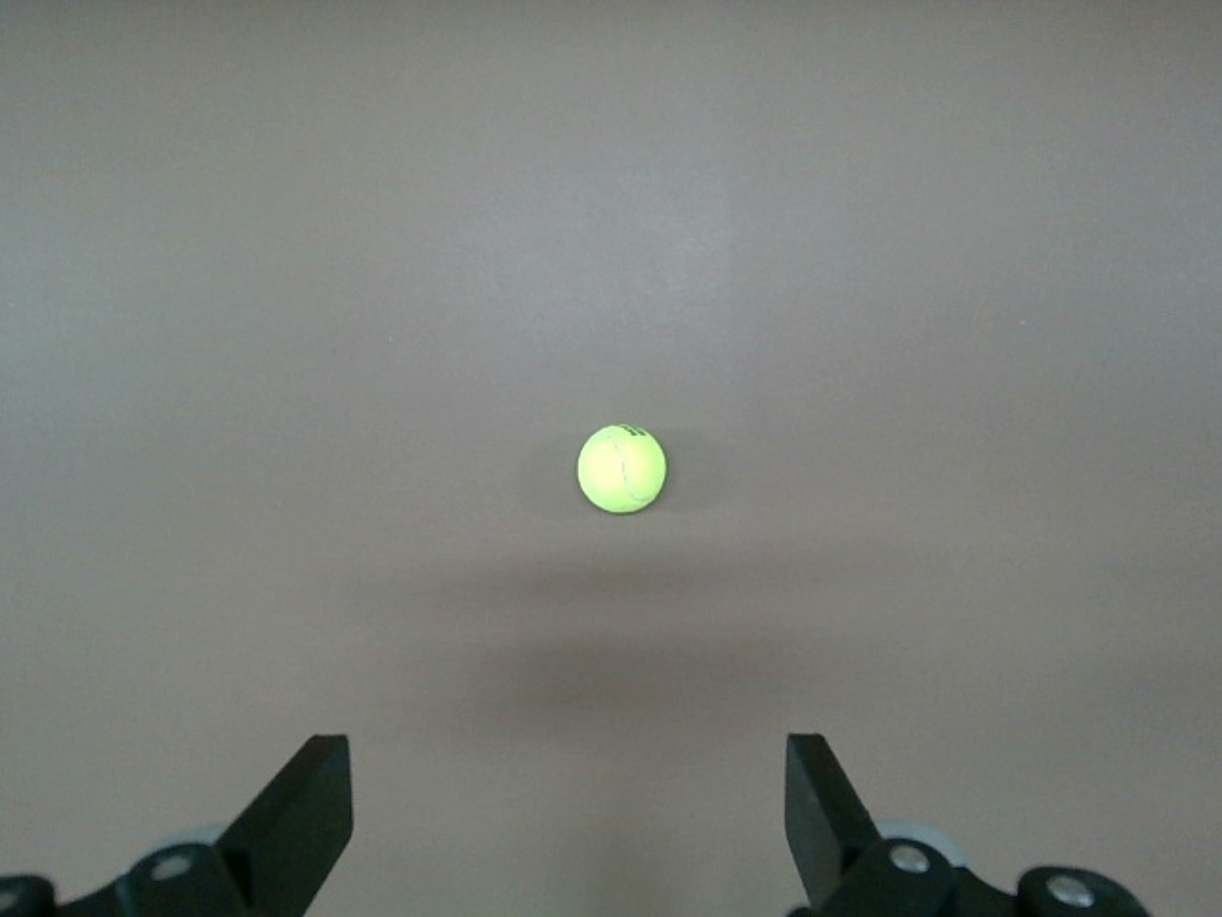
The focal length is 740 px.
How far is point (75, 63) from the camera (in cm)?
56.3
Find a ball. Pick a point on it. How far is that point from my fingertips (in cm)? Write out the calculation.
Where the fingertips would meet: pixel (570, 746), depth ≈ 16.4 cm
Ball: pixel (621, 469), depth ≈ 53.1 cm
Forward = object depth - fingertip depth = 53.1 - 16.4 = 36.7 cm
Right of the fingertips ≈ 1.4 cm
Down from the fingertips ≈ -6.1 cm
Distance = √(forward² + right² + down²) = √(36.7² + 1.4² + (-6.1)²) = 37.2 cm
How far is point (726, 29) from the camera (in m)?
0.545
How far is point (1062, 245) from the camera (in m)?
0.556
